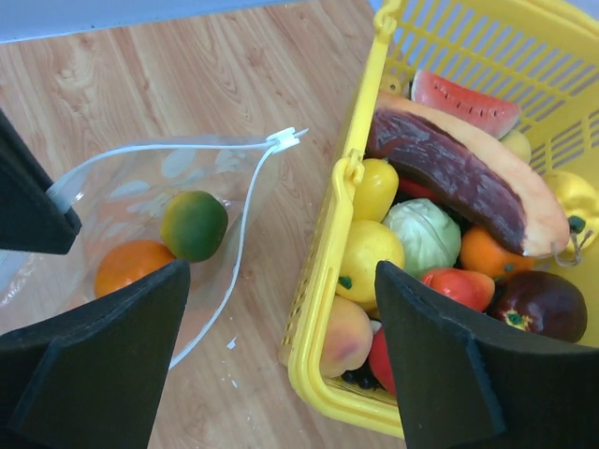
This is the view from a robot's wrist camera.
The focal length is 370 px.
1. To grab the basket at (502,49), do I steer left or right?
From what I can see, right.
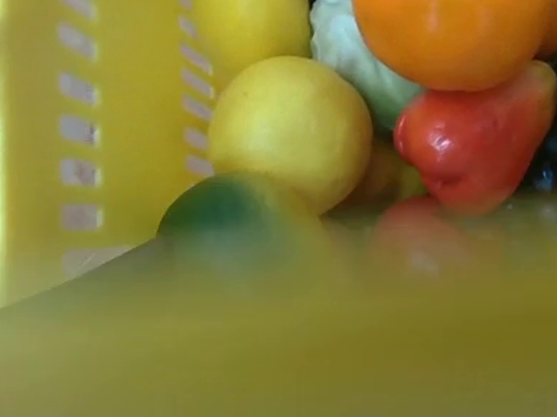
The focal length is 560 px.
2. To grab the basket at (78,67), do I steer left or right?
From what I can see, left.
